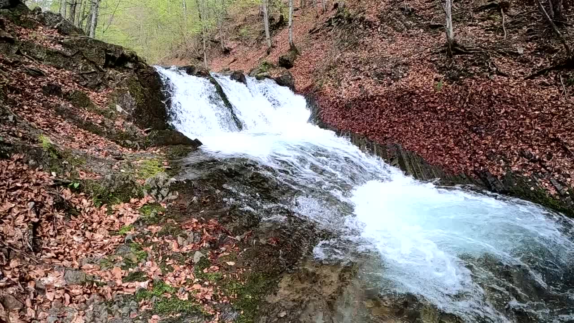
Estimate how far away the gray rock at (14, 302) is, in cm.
341.6
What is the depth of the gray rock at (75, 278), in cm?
423.4
